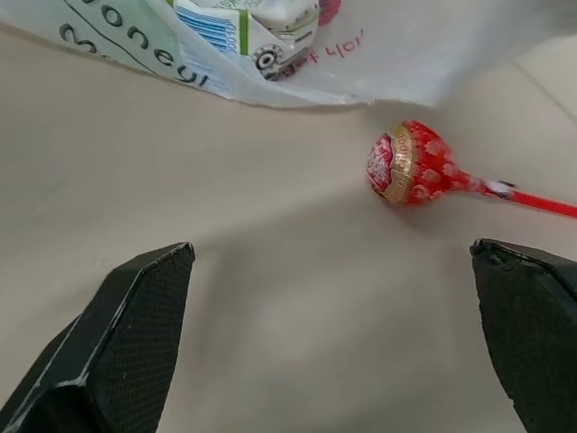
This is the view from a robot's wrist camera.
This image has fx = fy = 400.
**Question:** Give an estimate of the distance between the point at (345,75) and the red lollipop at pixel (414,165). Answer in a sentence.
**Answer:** The straight-line distance between the point at (345,75) and the red lollipop at pixel (414,165) is 5.5 cm.

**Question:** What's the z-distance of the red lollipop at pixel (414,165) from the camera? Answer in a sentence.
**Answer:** The depth at the red lollipop at pixel (414,165) is 11.5 cm.

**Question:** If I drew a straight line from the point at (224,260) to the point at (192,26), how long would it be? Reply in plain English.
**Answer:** Straight-line distance, the point at (224,260) to the point at (192,26): 8.0 cm.

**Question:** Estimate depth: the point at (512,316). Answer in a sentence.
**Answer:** The estimated depth of the point at (512,316) from the camera is 7.7 cm.

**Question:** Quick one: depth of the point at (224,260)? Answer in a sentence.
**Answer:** The point at (224,260) has a depth from the camera of 11.1 cm.

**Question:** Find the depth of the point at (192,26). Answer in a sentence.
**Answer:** Measured from the camera, the point at (192,26) is 13.2 cm away.

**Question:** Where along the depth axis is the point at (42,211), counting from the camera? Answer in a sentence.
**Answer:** Measured from the camera, the point at (42,211) is 11.2 cm away.

